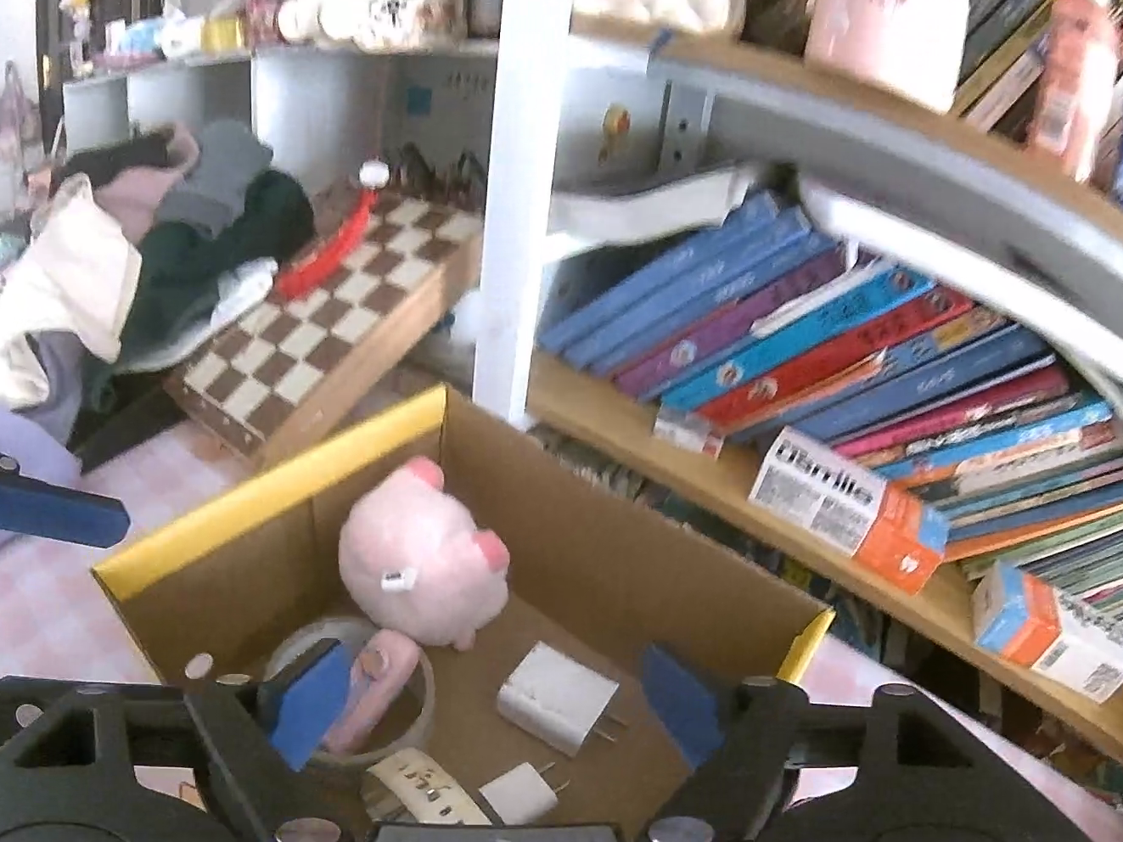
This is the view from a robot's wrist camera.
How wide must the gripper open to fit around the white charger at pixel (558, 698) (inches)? Something like 2.0 inches.
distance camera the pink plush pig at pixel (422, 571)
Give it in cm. Roughly 27.8 centimeters from the viewpoint.
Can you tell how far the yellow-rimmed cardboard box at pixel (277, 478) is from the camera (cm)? 28.6 centimeters or so.
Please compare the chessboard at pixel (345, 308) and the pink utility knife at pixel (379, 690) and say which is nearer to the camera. That would be the pink utility knife.
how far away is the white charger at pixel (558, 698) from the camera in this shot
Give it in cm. It's roughly 30.8 centimeters from the lens.
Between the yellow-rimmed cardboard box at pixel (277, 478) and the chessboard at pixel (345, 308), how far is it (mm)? 225 millimeters
